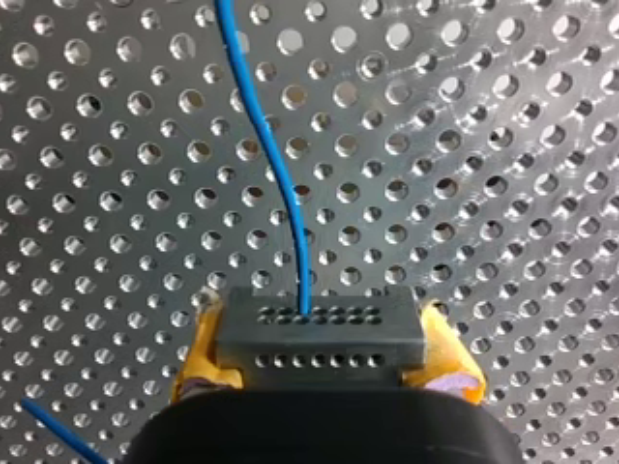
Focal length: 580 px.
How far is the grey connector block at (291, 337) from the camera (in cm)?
12.6
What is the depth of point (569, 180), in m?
0.24
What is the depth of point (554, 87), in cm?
22.6
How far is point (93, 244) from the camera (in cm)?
25.6
